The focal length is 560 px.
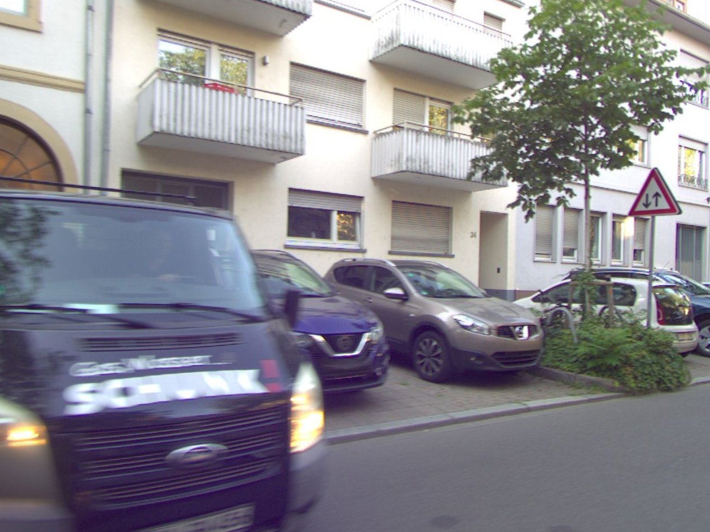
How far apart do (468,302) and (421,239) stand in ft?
23.9

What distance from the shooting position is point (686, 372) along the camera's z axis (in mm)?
9513

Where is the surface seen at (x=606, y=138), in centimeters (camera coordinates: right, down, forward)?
(384, -190, 904)

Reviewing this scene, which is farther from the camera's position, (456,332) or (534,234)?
(534,234)

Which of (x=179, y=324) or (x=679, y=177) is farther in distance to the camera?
(x=679, y=177)

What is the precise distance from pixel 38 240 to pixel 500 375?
643cm

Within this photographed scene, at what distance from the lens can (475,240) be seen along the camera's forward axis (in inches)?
700

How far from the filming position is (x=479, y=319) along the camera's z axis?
7.57m

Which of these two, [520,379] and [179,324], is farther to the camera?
[520,379]

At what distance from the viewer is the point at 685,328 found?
10742mm

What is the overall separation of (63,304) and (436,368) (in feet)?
19.0

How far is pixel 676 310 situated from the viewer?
1067cm

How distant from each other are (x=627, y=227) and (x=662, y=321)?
11604mm

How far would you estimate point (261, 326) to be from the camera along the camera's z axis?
3.28m

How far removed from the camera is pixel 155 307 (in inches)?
112

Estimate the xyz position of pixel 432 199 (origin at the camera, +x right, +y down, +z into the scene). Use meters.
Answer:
(2.05, -1.72, 15.28)

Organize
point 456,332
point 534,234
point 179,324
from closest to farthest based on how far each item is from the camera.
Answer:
point 179,324
point 456,332
point 534,234

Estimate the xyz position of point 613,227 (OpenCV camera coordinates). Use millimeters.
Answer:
(9201, -1313, 21010)

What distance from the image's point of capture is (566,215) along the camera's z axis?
18972 millimetres

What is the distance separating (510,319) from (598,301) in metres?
4.08

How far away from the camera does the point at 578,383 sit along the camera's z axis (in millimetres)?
8050

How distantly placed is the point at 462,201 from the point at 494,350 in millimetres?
8763

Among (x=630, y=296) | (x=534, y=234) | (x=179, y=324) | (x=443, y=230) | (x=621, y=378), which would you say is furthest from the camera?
(x=534, y=234)
